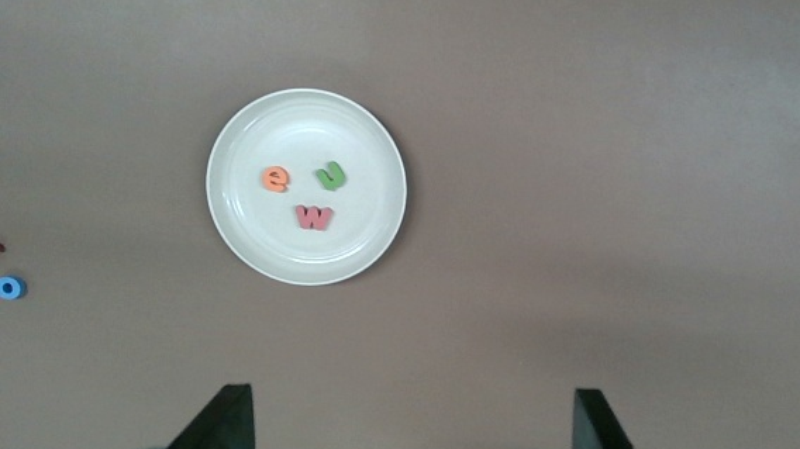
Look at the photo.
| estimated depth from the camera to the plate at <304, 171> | 558 millimeters |
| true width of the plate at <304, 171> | 198 millimeters |
